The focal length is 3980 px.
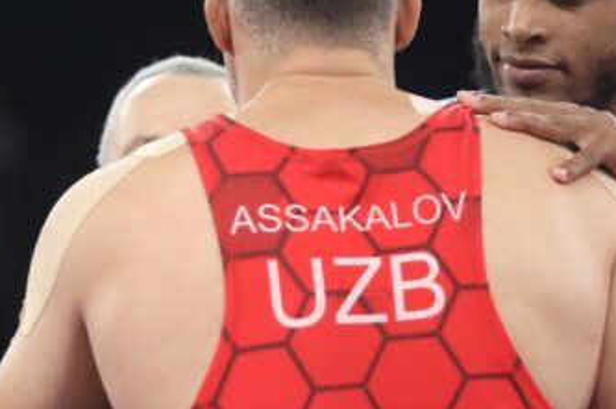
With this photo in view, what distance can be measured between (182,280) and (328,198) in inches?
8.1

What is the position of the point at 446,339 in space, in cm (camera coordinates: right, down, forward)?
(16, 16, 472)

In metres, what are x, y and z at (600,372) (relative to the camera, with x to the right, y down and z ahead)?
(0.36, 0.21, 4.94)

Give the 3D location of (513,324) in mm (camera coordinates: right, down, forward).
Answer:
(246, 144, 4767)

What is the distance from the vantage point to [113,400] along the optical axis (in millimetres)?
4877

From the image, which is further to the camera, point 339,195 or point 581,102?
point 581,102

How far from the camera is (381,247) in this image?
4765mm

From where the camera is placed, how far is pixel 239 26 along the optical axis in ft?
17.1

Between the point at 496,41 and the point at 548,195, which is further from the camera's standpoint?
the point at 496,41

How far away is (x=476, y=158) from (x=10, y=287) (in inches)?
783

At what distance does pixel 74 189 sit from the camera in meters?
5.00

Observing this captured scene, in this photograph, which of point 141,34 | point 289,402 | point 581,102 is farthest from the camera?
point 141,34

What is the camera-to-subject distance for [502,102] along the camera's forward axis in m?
5.20

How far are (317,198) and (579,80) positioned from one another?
6.29 ft

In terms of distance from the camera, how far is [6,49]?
89.0ft

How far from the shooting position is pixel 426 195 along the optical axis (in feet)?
15.9

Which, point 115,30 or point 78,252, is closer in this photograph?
point 78,252

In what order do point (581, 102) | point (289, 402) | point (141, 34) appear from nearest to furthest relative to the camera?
point (289, 402), point (581, 102), point (141, 34)

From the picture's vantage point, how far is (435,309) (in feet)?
15.5

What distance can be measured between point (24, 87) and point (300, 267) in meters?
22.6

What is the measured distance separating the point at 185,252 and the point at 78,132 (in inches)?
890

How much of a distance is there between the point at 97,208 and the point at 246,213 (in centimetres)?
21

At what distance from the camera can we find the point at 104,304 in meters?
4.83
